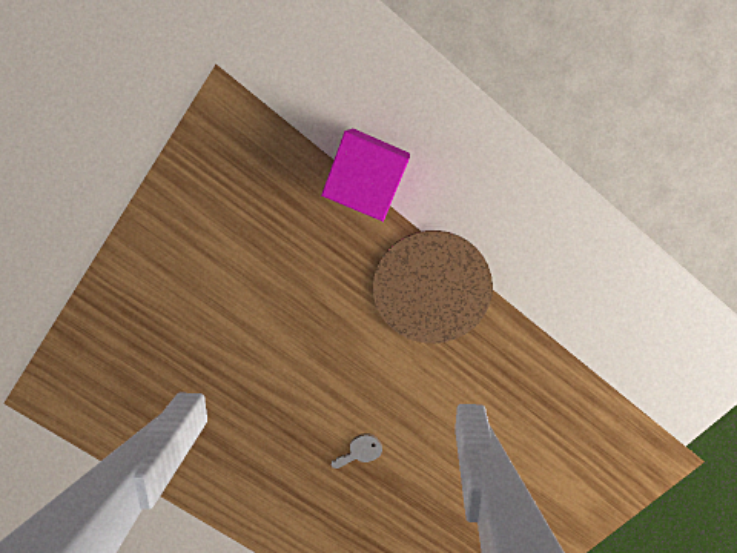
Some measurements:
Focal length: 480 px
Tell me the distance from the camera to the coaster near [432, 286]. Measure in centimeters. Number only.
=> 35.9
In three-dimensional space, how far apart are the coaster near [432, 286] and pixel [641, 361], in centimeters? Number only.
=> 18.0
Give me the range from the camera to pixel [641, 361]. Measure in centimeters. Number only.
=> 36.8
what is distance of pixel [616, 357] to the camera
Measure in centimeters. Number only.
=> 36.8
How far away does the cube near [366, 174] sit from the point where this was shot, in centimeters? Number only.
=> 29.8
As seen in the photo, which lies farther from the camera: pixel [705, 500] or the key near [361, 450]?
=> pixel [705, 500]
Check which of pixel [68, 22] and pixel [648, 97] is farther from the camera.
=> pixel [648, 97]
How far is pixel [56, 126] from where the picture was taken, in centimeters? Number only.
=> 35.2
